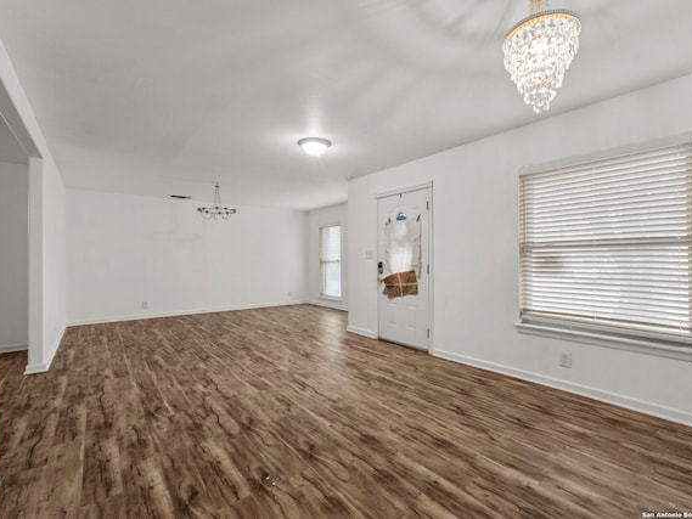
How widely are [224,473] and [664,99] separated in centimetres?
401

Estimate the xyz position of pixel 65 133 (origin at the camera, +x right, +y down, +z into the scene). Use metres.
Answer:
(-2.91, -1.31, 3.62)

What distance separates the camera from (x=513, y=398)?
9.53 ft

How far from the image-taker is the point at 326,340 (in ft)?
16.5

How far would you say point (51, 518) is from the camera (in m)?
1.65

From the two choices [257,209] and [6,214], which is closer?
[6,214]

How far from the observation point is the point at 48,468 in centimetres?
206

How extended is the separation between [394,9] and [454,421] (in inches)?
107

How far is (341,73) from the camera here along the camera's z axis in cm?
244

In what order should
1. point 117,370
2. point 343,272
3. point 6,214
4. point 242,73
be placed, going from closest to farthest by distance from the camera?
point 242,73, point 117,370, point 6,214, point 343,272

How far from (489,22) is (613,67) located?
3.74ft

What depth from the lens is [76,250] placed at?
6489mm

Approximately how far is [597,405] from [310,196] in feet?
19.1

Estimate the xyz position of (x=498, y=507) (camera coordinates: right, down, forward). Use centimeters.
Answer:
(75, 122, 164)

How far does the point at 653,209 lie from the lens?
2.55m

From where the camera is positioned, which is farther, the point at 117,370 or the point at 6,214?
the point at 6,214

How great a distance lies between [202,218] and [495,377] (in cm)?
679

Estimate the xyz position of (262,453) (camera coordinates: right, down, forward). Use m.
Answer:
(-0.52, 1.23, 2.15)

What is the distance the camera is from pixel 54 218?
15.3 ft

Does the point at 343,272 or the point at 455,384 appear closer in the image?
the point at 455,384

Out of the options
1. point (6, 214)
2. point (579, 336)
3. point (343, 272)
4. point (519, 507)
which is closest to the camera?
point (519, 507)

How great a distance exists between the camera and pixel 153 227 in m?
7.21

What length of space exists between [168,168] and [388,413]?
4.51 m
